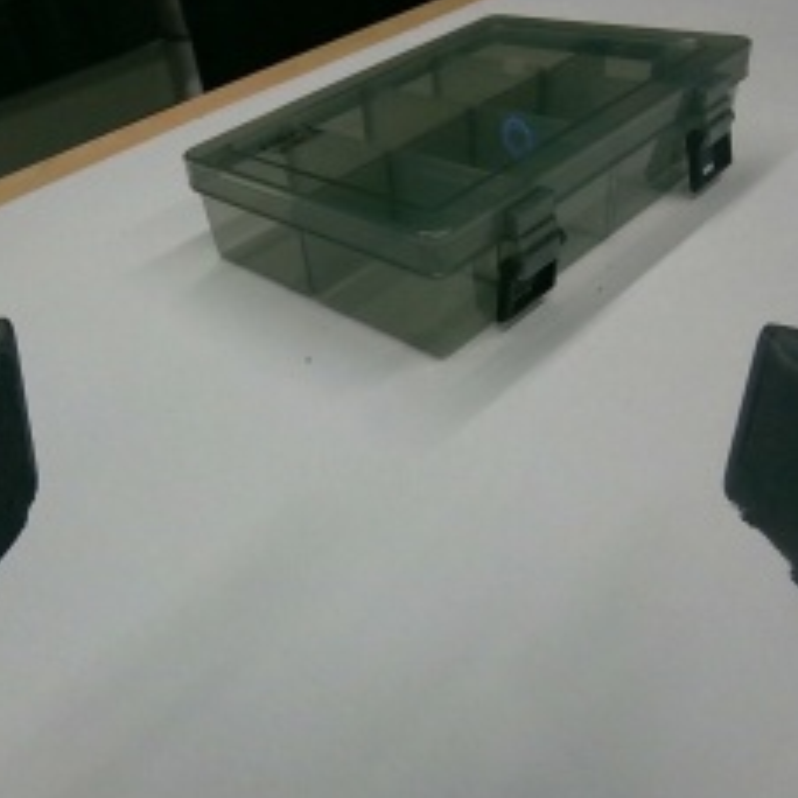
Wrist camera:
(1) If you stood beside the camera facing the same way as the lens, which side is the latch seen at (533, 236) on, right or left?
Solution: right
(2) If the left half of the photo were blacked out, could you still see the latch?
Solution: yes
